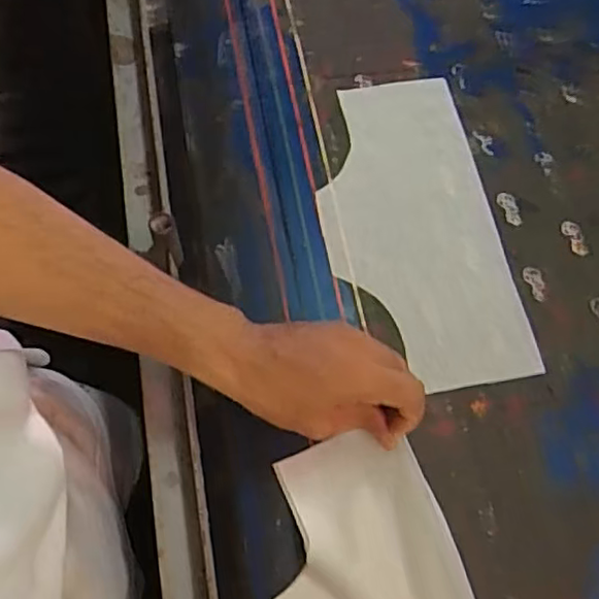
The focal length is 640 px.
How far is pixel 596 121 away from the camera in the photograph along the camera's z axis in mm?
624

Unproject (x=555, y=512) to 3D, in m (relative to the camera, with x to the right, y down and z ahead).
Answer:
(0.191, 0.159, 0.481)

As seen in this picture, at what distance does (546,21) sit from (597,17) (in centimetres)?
5.3

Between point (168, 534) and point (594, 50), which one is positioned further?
point (594, 50)

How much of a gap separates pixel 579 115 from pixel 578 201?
0.101 metres

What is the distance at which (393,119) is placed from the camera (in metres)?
0.612

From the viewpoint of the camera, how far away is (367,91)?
2.052 ft

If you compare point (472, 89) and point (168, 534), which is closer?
point (168, 534)

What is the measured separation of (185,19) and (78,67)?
1.689 metres

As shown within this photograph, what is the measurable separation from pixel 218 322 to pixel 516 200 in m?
0.310

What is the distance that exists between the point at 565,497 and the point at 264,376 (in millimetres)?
252

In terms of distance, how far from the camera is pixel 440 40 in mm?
650

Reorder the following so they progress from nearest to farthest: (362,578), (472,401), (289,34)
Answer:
1. (362,578)
2. (472,401)
3. (289,34)

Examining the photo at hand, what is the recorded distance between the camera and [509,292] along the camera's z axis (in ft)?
1.785

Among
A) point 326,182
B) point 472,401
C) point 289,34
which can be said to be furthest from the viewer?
point 289,34

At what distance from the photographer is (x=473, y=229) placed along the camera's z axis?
0.568 meters

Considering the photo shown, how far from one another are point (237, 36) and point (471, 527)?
0.497 metres

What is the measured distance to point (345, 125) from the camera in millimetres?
613

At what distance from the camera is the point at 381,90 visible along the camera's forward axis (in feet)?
2.063

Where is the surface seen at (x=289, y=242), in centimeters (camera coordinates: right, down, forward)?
(-0.9, -5.0, 56.5)

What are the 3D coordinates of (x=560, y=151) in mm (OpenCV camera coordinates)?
(245, -140, 605)

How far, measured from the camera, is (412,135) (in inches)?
23.89
